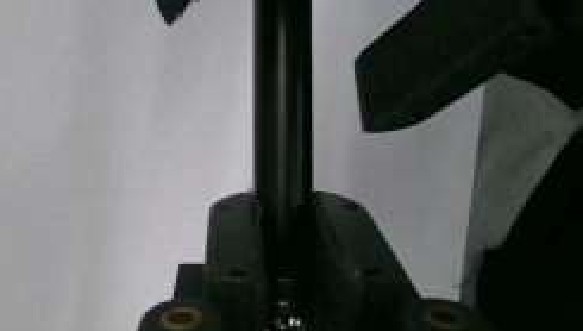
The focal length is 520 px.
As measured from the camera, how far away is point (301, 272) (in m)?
0.09

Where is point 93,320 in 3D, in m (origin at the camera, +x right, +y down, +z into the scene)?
(-0.075, 0.058, 0.184)

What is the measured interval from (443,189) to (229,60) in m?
0.10

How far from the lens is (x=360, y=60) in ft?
0.44

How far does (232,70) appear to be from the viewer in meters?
0.22

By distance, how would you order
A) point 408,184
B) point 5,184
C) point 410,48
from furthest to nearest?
1. point 408,184
2. point 5,184
3. point 410,48

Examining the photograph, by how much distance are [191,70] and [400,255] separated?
0.11 meters

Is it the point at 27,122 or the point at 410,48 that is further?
the point at 27,122

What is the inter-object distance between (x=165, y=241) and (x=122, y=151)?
0.133 feet

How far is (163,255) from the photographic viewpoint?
0.640 feet

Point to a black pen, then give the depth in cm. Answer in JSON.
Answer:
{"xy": [279, 65], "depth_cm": 8.8}

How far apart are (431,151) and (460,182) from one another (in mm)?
17

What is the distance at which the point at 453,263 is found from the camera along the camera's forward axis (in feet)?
0.70

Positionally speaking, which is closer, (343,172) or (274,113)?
(274,113)

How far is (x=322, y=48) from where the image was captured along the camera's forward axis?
0.23m

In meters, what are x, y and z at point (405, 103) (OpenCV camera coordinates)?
(0.025, -0.013, 0.118)

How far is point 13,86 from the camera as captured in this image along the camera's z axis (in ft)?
0.66

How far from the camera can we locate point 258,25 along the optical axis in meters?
0.09
